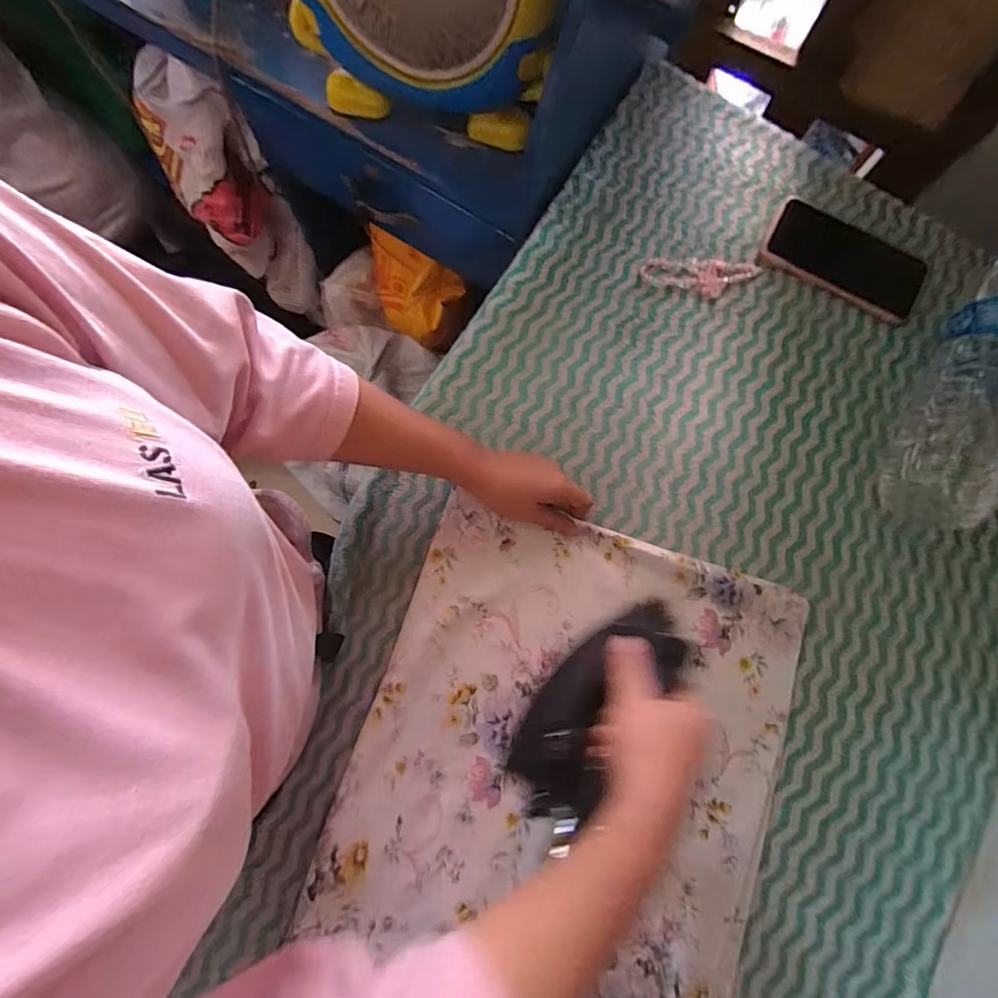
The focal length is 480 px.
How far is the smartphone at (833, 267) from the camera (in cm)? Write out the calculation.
Edge pixels: (772, 225), (918, 297)
Actual size across the line of sight ≈ 17.1 cm
Size in the image = √((918 - 772)² + (297 - 225)²) = 163 px
Depth = focal length · actual size / size in the image = 480 · 17.1 / 163 = 50.4 cm
